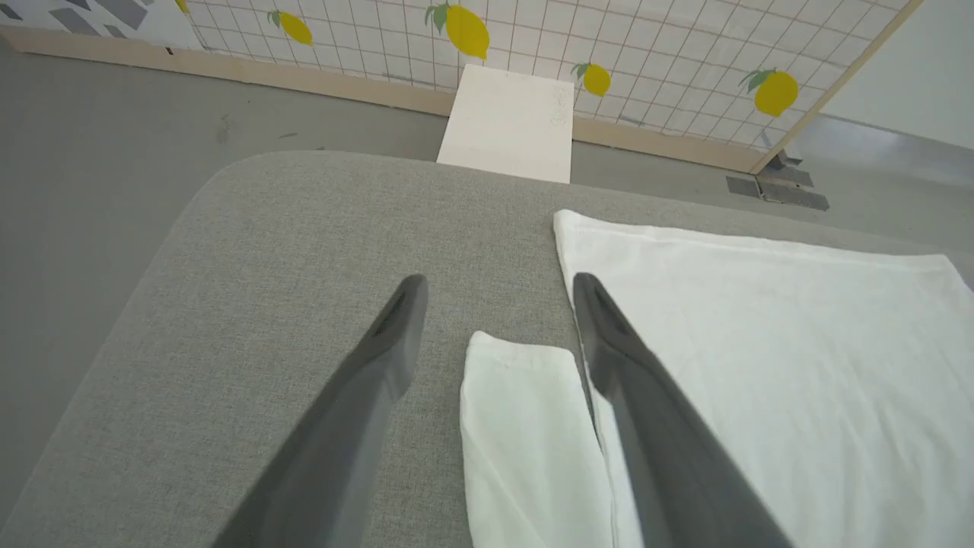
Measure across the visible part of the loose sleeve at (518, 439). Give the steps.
True span ≈ 7.6 cm
Endpoints: (462, 439), (596, 439)
Apparent span = 596 - 462 = 134 px
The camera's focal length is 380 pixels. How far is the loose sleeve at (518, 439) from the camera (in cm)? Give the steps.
Depth = focal length × true span / apparent span = 380 × 7.6 / 134 = 21.6 cm
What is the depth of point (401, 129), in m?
0.846
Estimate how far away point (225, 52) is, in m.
0.800
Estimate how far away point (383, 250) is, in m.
0.273
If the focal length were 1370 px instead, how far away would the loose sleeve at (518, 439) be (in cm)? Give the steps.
Depth = focal length × true span / apparent span = 1370 × 7.6 / 134 = 77.7 cm
